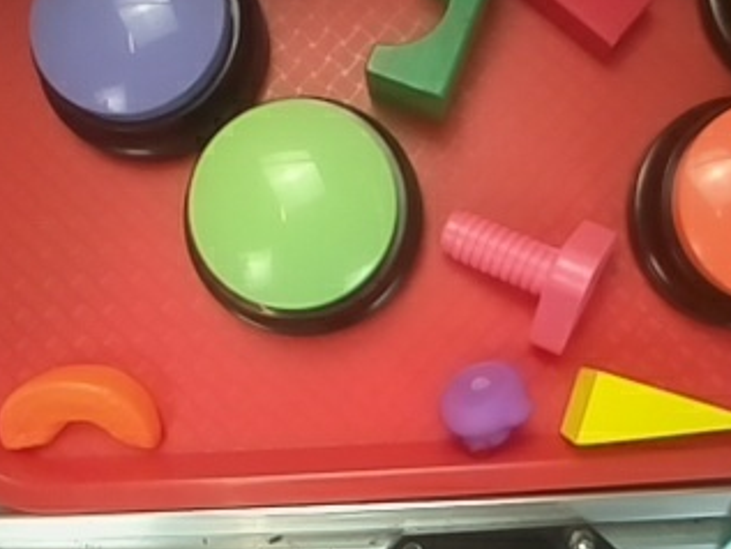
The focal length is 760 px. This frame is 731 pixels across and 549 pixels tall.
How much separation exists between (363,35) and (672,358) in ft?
0.549

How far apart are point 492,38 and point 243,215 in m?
0.116

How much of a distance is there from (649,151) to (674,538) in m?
0.142

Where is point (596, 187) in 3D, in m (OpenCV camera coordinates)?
(0.085, -0.033, 0.280)

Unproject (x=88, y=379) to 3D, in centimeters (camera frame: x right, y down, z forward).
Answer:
(-10.0, 3.7, 27.9)

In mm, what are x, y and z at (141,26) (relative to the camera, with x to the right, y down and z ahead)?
(-75, -83, 264)

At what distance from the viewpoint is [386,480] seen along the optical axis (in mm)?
267

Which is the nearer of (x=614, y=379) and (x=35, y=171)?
(x=614, y=379)

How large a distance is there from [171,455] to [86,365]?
0.047 metres

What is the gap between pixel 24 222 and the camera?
297 mm

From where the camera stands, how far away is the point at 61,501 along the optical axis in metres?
0.277

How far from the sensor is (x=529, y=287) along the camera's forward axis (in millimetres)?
261

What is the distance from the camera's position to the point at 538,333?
0.263 meters

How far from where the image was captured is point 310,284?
0.253m

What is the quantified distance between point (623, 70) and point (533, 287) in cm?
9.3

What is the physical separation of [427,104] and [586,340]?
4.04 inches

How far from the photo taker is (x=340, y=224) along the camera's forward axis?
254 millimetres

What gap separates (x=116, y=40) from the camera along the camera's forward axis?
26.4 centimetres

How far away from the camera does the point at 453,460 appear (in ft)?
0.877
